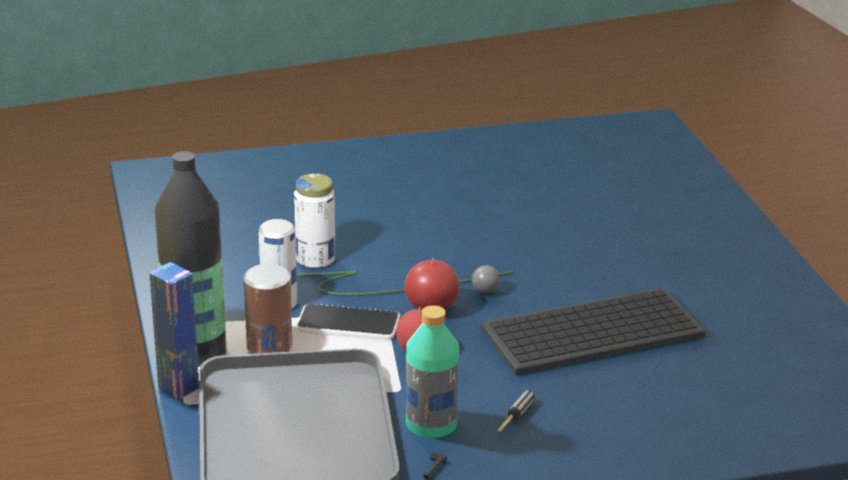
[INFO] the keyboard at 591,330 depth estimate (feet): 8
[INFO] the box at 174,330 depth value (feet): 7
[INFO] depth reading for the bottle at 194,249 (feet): 8
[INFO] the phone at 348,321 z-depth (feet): 8
